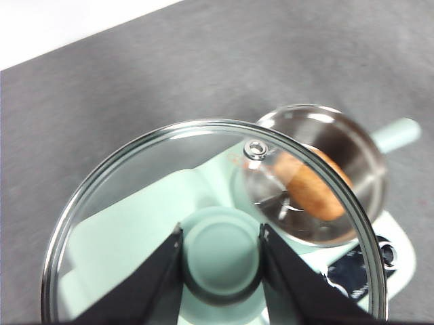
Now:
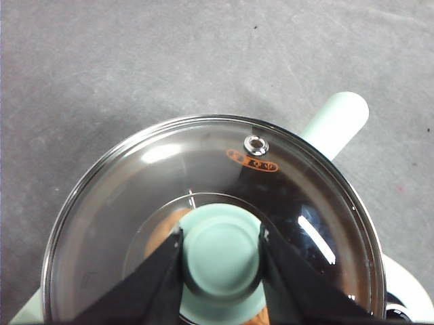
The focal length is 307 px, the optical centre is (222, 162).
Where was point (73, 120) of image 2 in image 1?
[230, 85]
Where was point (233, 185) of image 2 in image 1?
[332, 140]
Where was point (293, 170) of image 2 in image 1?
[366, 143]
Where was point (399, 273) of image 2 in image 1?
[402, 237]
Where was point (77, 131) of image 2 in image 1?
[230, 92]
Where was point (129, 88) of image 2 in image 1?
[268, 77]
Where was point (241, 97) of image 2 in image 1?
[337, 107]
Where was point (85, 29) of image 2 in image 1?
[251, 32]
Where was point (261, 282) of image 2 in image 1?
moved
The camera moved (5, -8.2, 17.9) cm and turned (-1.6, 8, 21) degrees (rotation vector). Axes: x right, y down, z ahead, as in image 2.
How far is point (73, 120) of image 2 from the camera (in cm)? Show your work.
Match in image 1: (230, 85)
Lens distortion: small
Corrected for the turn = (230, 85) rotated by (1.6, -8, -21) degrees = (157, 85)
Parallax in x = 157 - 73 = 84 px
Pixels from centre = 157 - 222 = -65 px
Depth = (focal length * move right - pixels from centre * move ahead) / parallax = (307 * 5 - (-65) * 17.9) / 84 = (1535 - (-1163.5)) / 84 = 2698.5 / 84 = 32.1 cm
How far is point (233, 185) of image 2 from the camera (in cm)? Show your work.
Match in image 1: (332, 140)
Lens distortion: small
Corrected for the turn = (332, 140) rotated by (1.6, -8, -21) degrees = (271, 103)
Parallax in y = 103 - 185 = -82 px
Pixels from centre = 103 - 162 = -59 px
Depth = (focal length * move down - pixels from centre * move ahead) / parallax = (307 * (-8.2) - (-59) * 17.9) / (-82) = (-2517.4 - (-1056.1)) / (-82) = -1461.3 / (-82) = 17.8 cm
